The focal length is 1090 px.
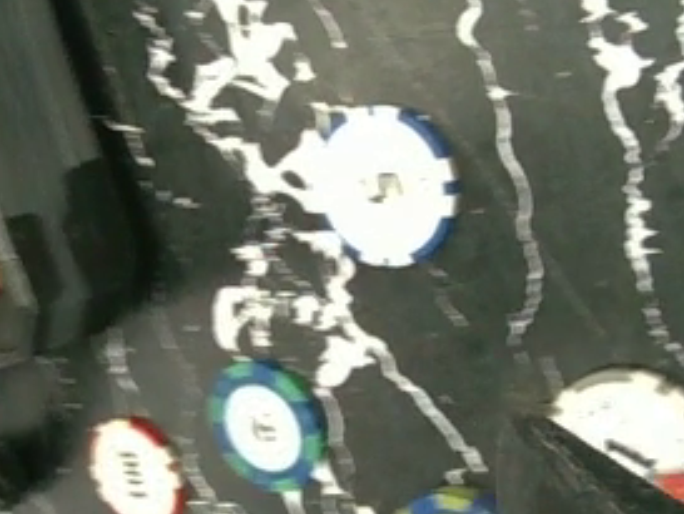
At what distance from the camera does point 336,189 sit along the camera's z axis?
0.277 meters

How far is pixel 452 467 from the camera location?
28.0 centimetres

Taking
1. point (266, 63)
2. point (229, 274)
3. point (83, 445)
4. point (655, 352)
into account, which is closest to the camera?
point (655, 352)

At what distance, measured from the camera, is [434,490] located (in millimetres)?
285

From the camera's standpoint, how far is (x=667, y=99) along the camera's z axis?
0.737 feet

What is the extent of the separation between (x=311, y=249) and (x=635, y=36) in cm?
10.3

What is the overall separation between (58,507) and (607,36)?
0.880 feet

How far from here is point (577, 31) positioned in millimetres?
232

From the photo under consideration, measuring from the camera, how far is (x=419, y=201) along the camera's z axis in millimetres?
264

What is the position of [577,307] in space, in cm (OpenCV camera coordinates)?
(5.3, 1.1, 24.8)

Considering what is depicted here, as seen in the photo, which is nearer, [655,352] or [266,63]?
[655,352]

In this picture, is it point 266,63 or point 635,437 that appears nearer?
point 635,437

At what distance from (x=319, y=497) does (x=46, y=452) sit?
0.128 m

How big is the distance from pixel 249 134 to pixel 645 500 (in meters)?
0.201

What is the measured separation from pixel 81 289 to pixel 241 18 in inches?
3.36

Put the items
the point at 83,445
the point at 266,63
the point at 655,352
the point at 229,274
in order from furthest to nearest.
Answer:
the point at 83,445 > the point at 229,274 > the point at 266,63 > the point at 655,352

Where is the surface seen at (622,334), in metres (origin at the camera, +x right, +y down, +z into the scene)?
(0.061, 0.017, 0.243)

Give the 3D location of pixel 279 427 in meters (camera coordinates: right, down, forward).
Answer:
(-0.018, 0.049, 0.309)

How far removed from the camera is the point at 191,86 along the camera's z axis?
0.301 metres

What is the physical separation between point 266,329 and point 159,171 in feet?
0.186

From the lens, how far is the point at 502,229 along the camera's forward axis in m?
0.254

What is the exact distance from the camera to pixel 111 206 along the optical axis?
312 mm

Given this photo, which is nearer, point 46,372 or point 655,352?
point 655,352
